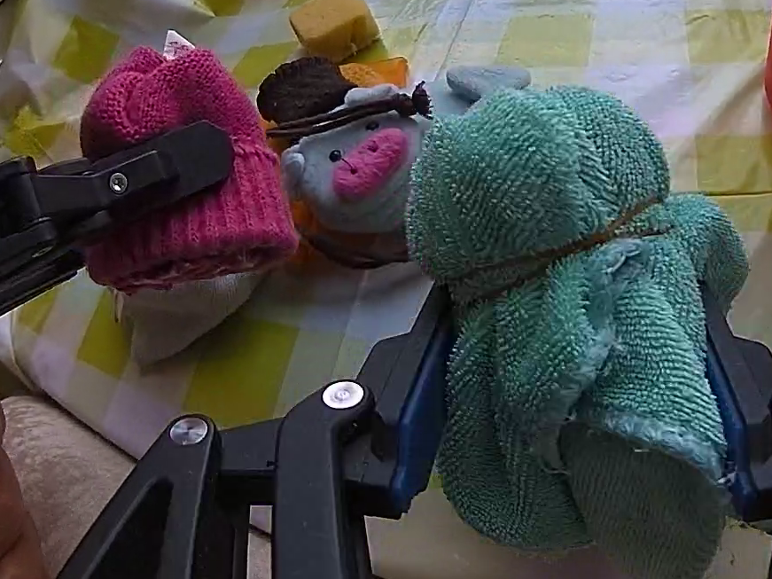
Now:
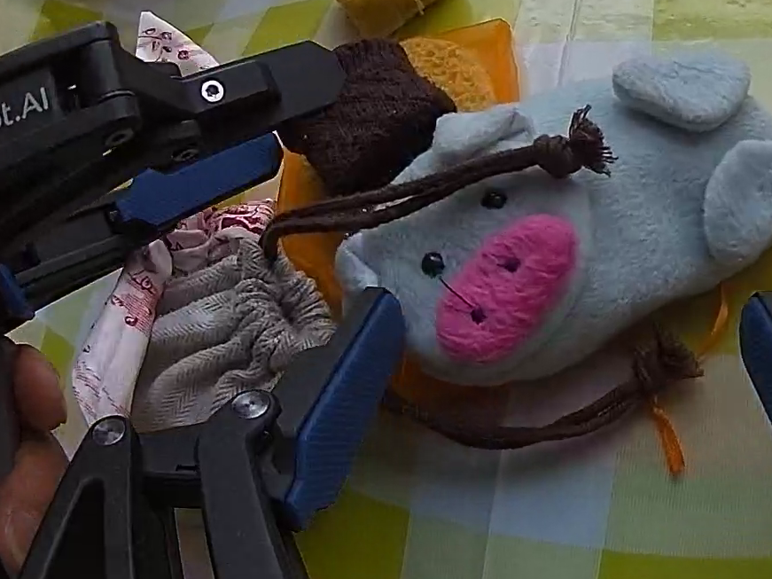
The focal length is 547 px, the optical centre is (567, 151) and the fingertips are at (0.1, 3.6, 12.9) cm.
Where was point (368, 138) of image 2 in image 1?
[310, 104]
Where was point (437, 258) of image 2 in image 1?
[337, 153]
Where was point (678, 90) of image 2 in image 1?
[480, 82]
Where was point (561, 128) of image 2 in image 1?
[412, 98]
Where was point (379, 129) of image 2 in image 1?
[317, 99]
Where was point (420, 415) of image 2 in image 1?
[314, 238]
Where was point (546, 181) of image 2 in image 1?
[399, 119]
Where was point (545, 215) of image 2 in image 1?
[395, 129]
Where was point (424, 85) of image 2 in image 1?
[347, 82]
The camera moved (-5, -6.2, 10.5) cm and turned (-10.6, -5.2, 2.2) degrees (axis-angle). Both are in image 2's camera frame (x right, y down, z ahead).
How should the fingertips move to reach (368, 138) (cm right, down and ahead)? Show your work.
Match in image 1: (310, 104)
Lens distortion: large, but it mostly cancels out here
With the camera's turn undone = (310, 104) rotated by (10.6, 5.2, -2.2) degrees = (358, 12)
Disparity in y = 12 - 138 = -126 px
Pixels from centre = 12 - 151 = -139 px
Depth = (focal length × move down - pixels from centre × move ahead) / disparity = (547 × (-6.2) - (-139) × 10.5) / (-126) = (-3391.4 - (-1459.5)) / (-126) = -1931.9 / (-126) = 15.3 cm
Right of the camera ≈ -5.8 cm
Down from the camera ≈ -0.4 cm
From the fingertips = (right, down, depth) - fingertips = (-5.8, -0.4, 15.3) - (0.1, 3.6, 12.9) = (-5.9, -4.0, 2.4) cm
Between the fingers? no
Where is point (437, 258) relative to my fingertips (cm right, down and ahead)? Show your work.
Match in image 1: (337, 153)
Lens distortion: small
With the camera's turn undone = (337, 153) rotated by (10.6, 5.2, -2.2) degrees = (389, 60)
Disparity in y = 60 - 258 = -198 px
Pixels from centre = 60 - 151 = -91 px
Depth = (focal length × move down - pixels from centre × move ahead) / disparity = (547 × (-6.2) - (-91) × 10.5) / (-198) = (-3391.4 - (-955.5)) / (-198) = -2435.9 / (-198) = 12.3 cm
Right of the camera = (x - centre x) × depth / focal length = (437 - 567) × 12.3 / 547 = -2.9 cm
Down from the camera = (y - centre y) × depth / focal length = (258 - 151) × 12.3 / 547 = 2.4 cm
From the fingertips = (right, down, depth) - fingertips = (-2.9, 2.4, 12.3) - (0.1, 3.6, 12.9) = (-3.0, -1.2, -0.6) cm
Between the fingers? maybe
